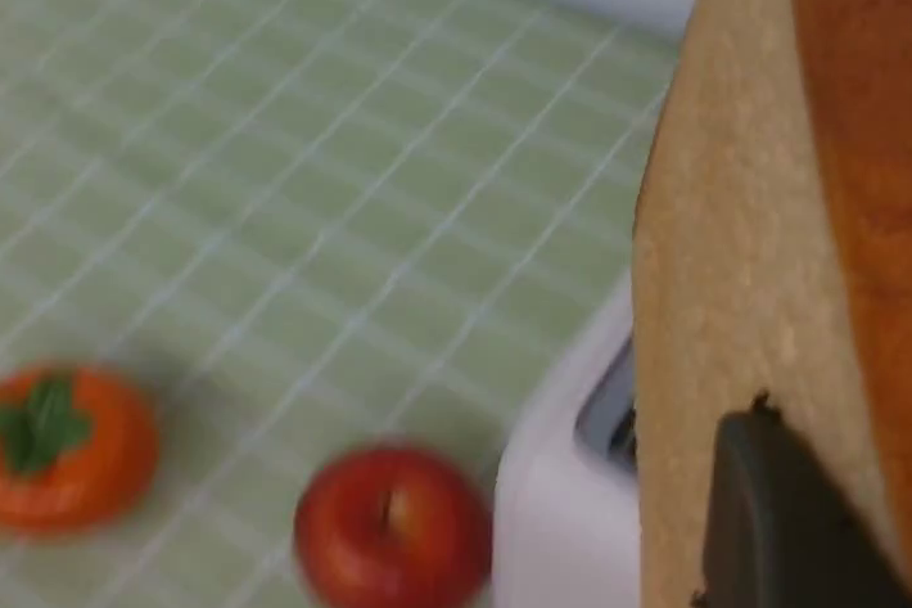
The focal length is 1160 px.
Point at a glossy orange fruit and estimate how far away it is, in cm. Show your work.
Pixel: (53, 438)
Opposite edges: (52, 366), (52, 532)
Size in the image = 532 − 366 = 166 px
Real size ≈ 7.6 cm
Depth = focal length × real size ÷ size in the image = 1160 × 7.6 ÷ 166 = 53.1 cm
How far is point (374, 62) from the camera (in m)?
0.72
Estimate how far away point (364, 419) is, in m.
0.56
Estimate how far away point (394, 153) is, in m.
0.67
